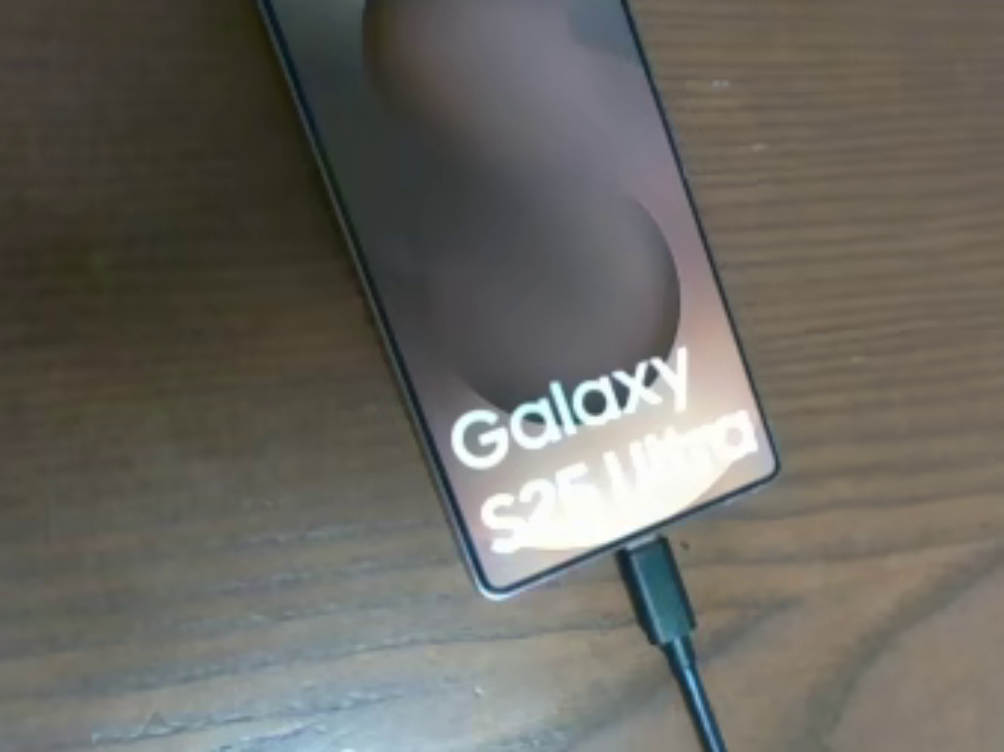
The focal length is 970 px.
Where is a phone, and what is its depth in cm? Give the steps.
Pixel: (458, 52)
Opposite edges: (362, 276), (677, 160)
Span in the image = √((677 − 362)² + (276 − 160)²) = 336 px
Real span ≈ 7.6 cm
Depth = focal length × real span ÷ span in the image = 970 × 7.6 ÷ 336 = 21.9 cm
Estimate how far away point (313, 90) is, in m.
0.19
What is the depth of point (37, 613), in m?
0.18
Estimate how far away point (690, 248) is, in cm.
22.0
